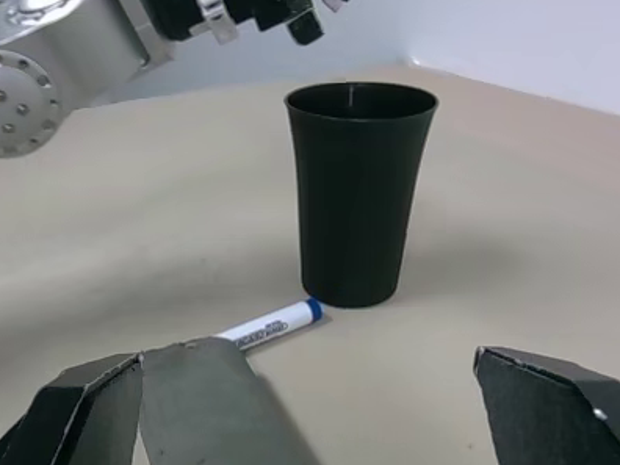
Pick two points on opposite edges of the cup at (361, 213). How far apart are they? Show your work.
Real span ≈ 12.6 cm
Edges: (361, 82), (361, 307)
Span in pixels = 307 − 82 = 225 px
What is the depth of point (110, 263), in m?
0.406
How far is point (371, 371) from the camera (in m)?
0.304
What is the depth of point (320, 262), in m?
0.343
